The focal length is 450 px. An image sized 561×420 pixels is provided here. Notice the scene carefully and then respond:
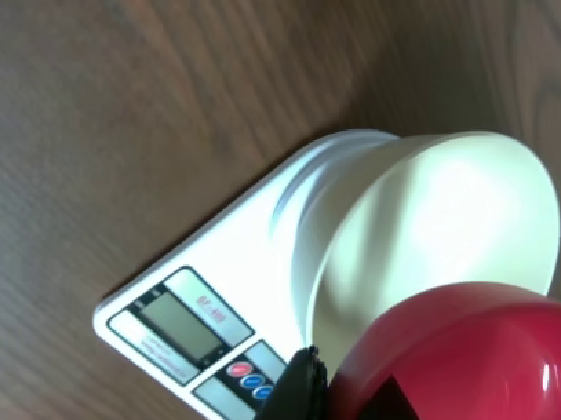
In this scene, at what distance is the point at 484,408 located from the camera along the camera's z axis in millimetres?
101

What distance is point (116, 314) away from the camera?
9.97 inches

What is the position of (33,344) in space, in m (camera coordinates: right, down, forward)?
(-0.131, 0.073, 0.258)

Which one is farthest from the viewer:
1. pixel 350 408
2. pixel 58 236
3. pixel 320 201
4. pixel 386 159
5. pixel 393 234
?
pixel 393 234

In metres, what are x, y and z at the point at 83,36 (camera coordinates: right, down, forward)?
(-0.091, -0.081, 0.226)

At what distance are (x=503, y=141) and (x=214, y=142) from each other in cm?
15.5

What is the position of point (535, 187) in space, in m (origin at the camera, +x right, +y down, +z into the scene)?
(0.143, -0.013, 0.234)

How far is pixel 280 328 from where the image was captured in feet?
0.95

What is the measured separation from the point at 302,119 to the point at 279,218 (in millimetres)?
66

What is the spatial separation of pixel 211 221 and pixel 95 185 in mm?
61

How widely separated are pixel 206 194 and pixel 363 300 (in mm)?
119

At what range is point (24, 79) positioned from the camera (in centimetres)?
22.3

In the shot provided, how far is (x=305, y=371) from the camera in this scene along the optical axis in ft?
0.27

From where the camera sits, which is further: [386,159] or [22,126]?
[22,126]

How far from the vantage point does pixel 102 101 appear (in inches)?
9.30

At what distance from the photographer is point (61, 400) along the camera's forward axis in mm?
273

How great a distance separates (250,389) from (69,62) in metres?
0.21

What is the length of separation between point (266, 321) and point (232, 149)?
10.8 centimetres

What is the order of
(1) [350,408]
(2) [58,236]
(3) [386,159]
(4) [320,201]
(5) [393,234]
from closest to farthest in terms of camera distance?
(1) [350,408] < (3) [386,159] < (4) [320,201] < (2) [58,236] < (5) [393,234]

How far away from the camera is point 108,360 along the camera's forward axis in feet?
0.91

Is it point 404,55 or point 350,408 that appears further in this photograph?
point 404,55

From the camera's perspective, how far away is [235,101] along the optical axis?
0.852 feet
